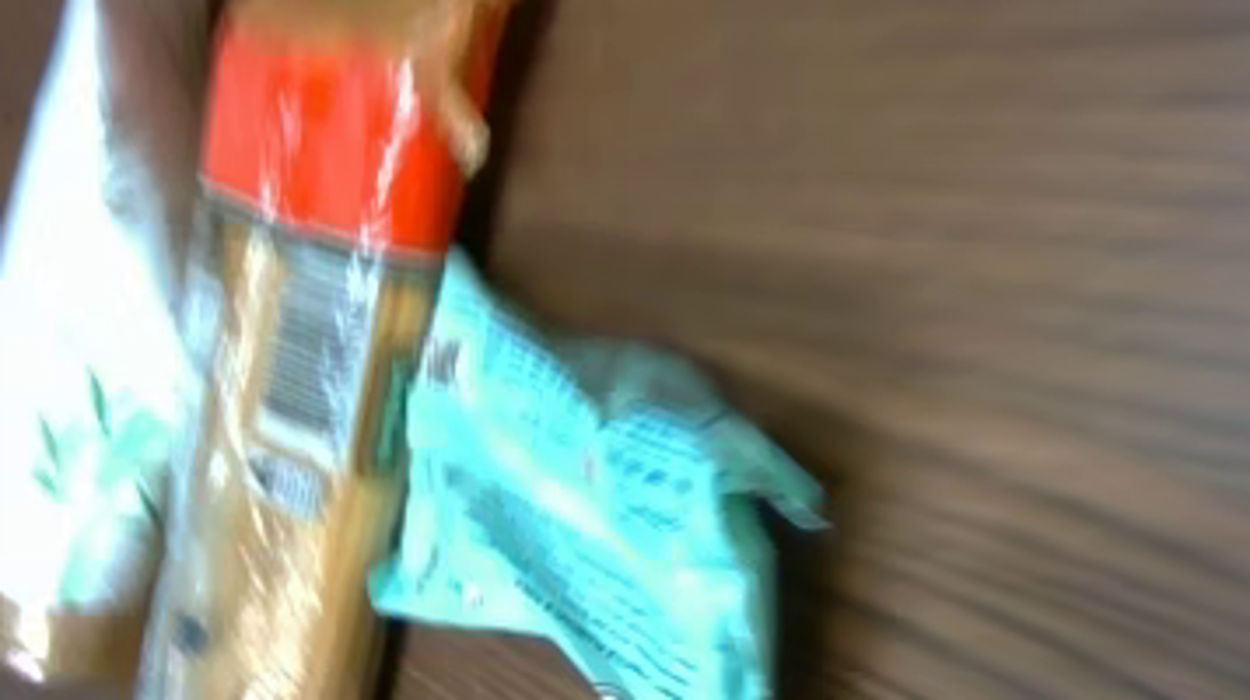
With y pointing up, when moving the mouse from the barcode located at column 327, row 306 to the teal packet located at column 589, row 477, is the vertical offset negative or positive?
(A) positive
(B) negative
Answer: B
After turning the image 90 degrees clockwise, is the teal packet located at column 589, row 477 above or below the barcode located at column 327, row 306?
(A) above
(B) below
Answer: B
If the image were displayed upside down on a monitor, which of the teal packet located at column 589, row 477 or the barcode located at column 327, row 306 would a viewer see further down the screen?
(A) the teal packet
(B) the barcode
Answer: B
